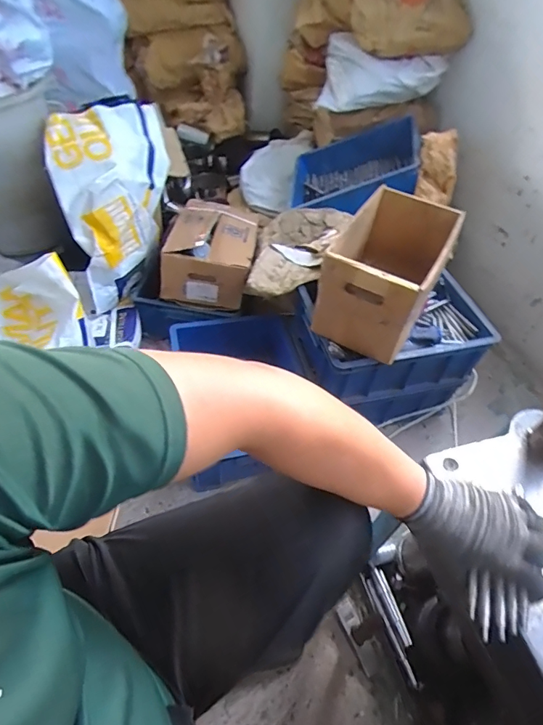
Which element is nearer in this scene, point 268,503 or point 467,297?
point 268,503

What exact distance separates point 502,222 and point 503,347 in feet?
1.21

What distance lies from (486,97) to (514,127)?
0.432 ft

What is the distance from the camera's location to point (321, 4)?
1363 millimetres

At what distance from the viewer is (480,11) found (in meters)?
1.19

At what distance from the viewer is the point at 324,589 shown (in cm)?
44.4

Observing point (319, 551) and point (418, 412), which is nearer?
point (319, 551)

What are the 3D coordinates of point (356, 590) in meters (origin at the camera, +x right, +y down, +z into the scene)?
(0.165, 0.445, 0.846)

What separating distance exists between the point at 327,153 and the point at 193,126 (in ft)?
1.89

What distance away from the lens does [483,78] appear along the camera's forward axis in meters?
1.23

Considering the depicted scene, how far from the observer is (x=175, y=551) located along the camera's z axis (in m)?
0.47

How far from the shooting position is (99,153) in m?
0.98

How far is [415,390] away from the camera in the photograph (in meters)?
1.02

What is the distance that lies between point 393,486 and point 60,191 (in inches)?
38.24

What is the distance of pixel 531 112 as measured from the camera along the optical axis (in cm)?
114.4

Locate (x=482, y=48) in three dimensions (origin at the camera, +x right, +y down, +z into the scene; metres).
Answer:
(0.593, -0.883, 1.218)

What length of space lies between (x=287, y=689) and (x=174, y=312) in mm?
845

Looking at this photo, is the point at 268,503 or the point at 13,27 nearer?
the point at 268,503

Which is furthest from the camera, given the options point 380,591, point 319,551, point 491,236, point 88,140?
point 491,236

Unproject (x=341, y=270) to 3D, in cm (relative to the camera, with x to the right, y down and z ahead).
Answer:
(12.7, -16.6, 78.2)

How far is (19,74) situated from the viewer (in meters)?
1.12

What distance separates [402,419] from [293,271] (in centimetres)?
46.0

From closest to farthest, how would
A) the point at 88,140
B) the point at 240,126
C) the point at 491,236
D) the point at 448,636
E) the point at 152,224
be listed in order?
the point at 448,636
the point at 88,140
the point at 152,224
the point at 491,236
the point at 240,126
